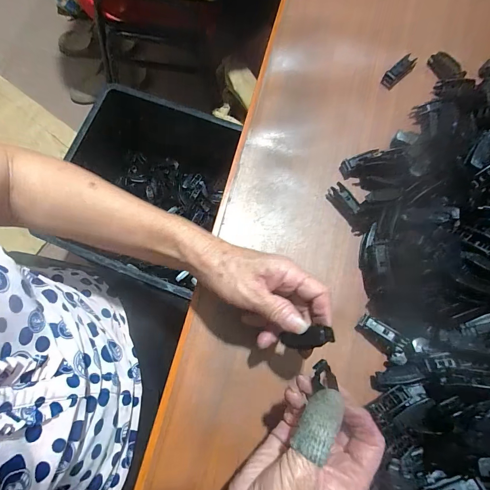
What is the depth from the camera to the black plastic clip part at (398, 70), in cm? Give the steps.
Edges: (382, 86), (414, 57)
Real span across the line of sight: about 5.6 cm
Span in pixels = sqrt((414 - 382)^2 + (86 - 57)^2) = 43 px
Focal length: about 310 px
Depth = focal length * real span / span in pixels = 310 * 5.6 / 43 = 40.4 cm
